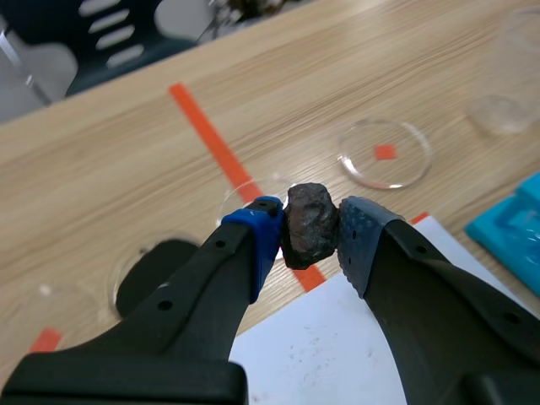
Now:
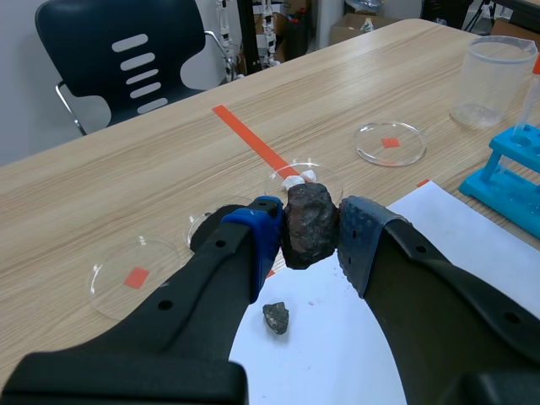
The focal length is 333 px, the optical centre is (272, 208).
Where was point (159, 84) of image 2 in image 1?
[132, 28]
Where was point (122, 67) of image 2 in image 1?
[81, 12]
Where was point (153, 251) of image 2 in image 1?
[70, 304]
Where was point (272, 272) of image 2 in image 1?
hidden
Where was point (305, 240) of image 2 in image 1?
moved
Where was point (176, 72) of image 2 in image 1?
[150, 17]
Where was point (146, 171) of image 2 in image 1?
[76, 180]
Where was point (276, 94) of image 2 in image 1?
[249, 70]
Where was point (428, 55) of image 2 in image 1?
[449, 15]
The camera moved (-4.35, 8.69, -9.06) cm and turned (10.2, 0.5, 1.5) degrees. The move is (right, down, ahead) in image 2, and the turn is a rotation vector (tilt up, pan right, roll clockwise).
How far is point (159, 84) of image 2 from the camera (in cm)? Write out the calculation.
Match in image 1: (132, 28)
Lens distortion: small
Without the rotation = (132, 28) rotated by (-10.2, -0.5, -1.5) degrees = (135, 101)
Parallax in x = 135 - 159 = -24 px
Pixels from centre = 135 - 272 = -137 px
Depth = (focal length * move right - pixels from centre * move ahead) / parallax = (333 * (-4.35) - (-137) * (-9.06)) / (-24) = (-1448.55 - 1241.22) / (-24) = -2689.77 / (-24) = 112.1 cm
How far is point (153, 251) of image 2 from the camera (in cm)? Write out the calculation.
Match in image 1: (70, 304)
Lens distortion: small
Without the rotation = (70, 304) rotated by (-10.2, -0.5, -1.5) degrees = (55, 379)
Parallax in y = 379 - 251 = 128 px
Pixels from centre = 379 - 208 = 171 px
Depth = (focal length * move down - pixels from centre * move ahead) / parallax = (333 * 8.69 - 171 * (-9.06)) / 128 = (2893.77 - (-1549.26)) / 128 = 4443.03 / 128 = 34.7 cm
